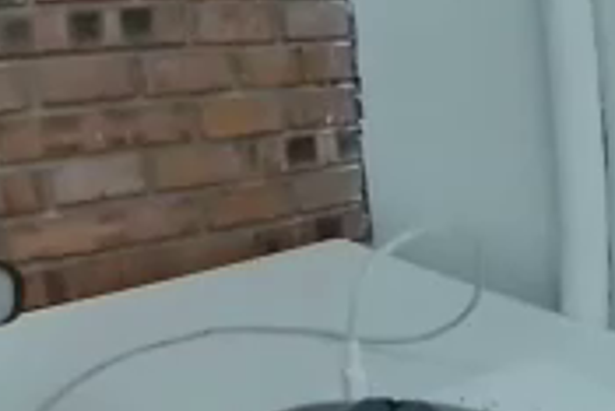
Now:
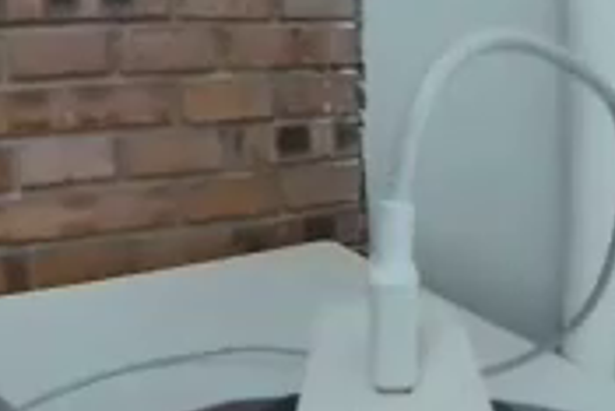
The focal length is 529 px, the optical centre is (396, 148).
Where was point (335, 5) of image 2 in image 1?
[332, 25]
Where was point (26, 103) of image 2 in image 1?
[58, 127]
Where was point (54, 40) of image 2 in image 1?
[81, 68]
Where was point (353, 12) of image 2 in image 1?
[347, 31]
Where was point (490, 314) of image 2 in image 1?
[491, 284]
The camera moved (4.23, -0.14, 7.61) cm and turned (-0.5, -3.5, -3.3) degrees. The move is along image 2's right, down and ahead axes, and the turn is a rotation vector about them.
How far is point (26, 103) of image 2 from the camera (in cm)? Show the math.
Same point in image 1: (58, 127)
Lens distortion: too large to triangulate
Depth ≈ 51.1 cm
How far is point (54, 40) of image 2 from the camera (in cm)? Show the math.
Same point in image 1: (81, 68)
Lens distortion: too large to triangulate
Depth ≈ 51.8 cm
